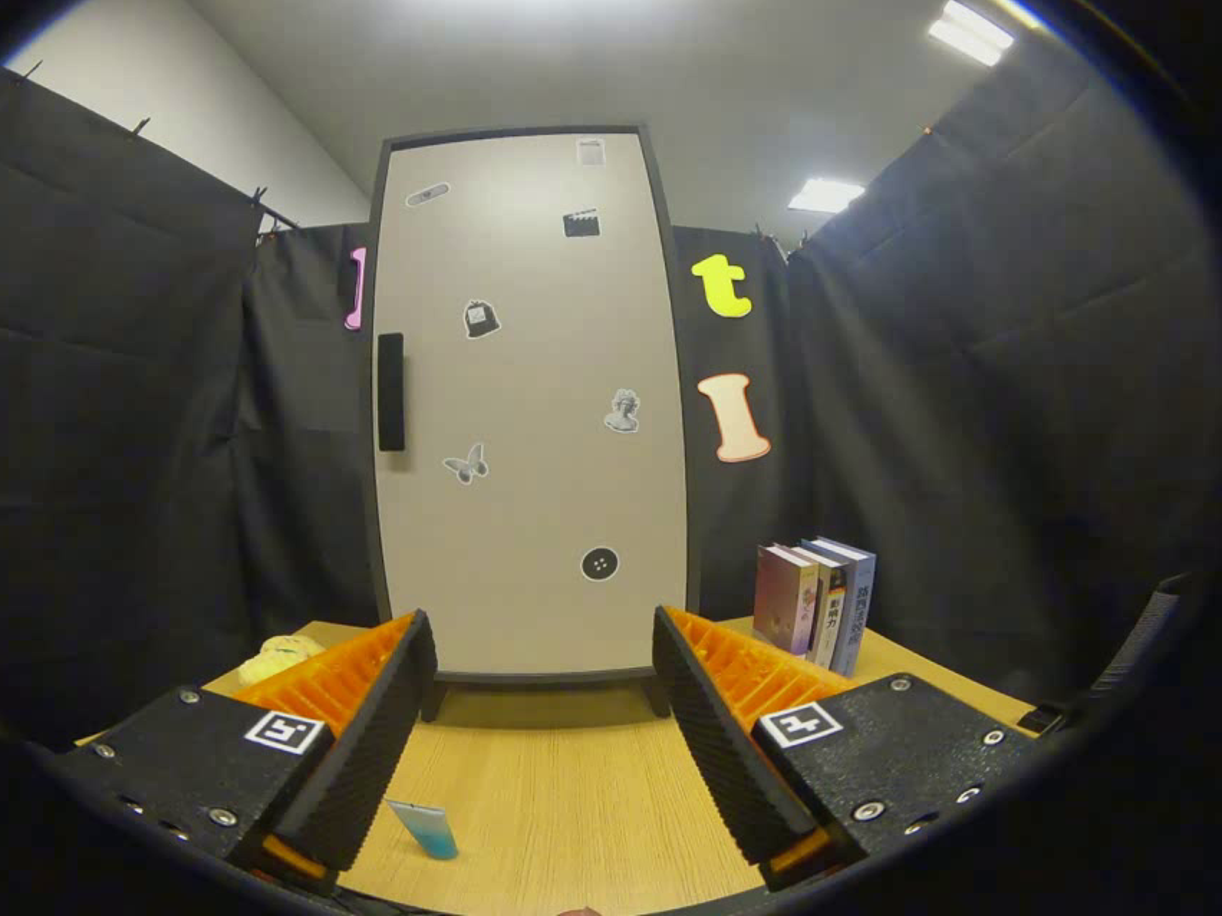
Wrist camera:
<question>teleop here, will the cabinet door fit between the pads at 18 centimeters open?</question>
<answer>no</answer>
